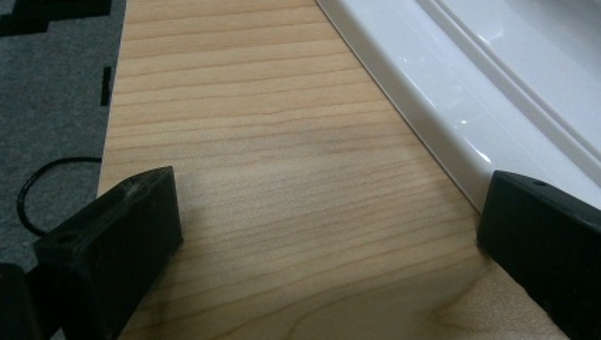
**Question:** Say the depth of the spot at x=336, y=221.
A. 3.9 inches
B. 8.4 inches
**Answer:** A

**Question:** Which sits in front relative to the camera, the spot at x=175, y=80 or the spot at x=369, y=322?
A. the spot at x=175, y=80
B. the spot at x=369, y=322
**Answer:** B

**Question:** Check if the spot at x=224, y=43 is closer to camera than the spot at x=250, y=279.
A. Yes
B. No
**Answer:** B

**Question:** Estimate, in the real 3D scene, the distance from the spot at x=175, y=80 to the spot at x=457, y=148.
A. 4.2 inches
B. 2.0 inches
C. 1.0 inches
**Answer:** A

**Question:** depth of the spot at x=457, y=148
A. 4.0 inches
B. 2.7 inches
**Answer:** A

